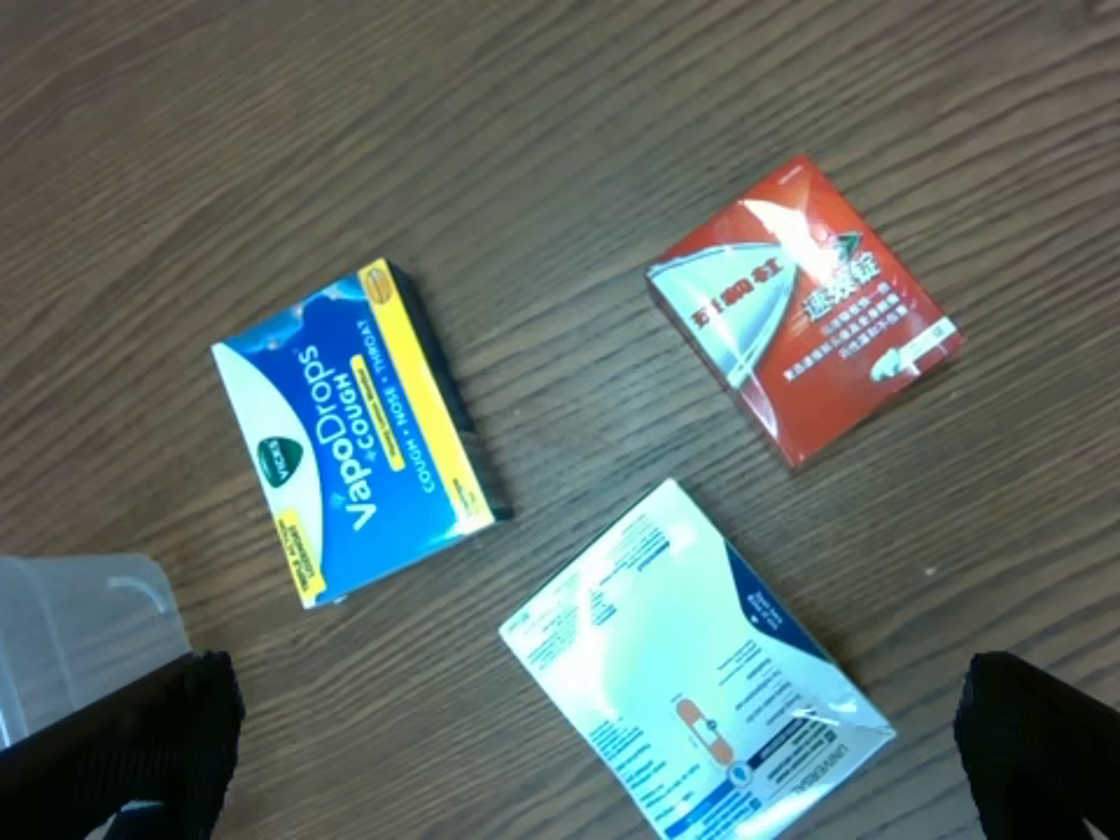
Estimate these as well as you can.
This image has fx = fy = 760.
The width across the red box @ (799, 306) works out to 71 mm.
